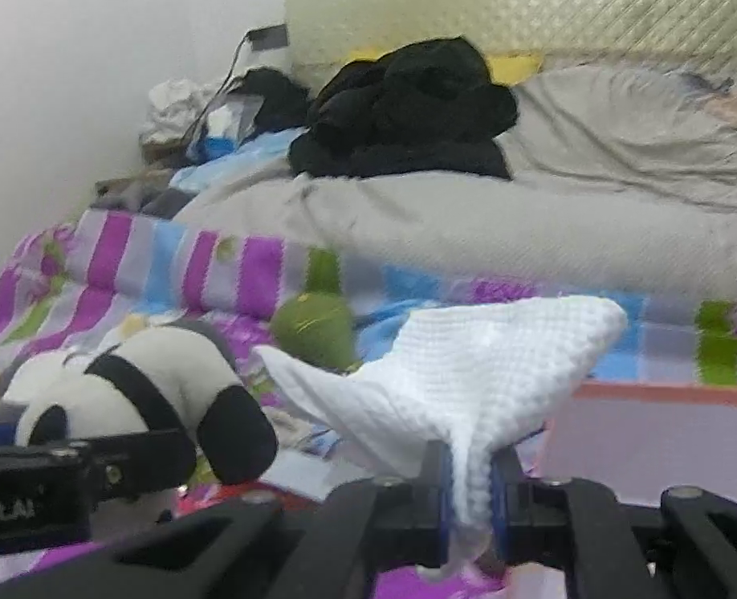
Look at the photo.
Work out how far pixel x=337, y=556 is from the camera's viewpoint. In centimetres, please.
About 7.9 cm
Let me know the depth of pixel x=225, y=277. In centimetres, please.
About 83.8 cm
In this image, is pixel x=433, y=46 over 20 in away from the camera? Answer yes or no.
Yes
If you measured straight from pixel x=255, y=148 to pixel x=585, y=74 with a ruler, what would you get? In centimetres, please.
About 103.4 cm
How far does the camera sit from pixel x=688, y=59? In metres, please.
About 1.602 m
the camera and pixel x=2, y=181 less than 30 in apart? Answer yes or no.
No
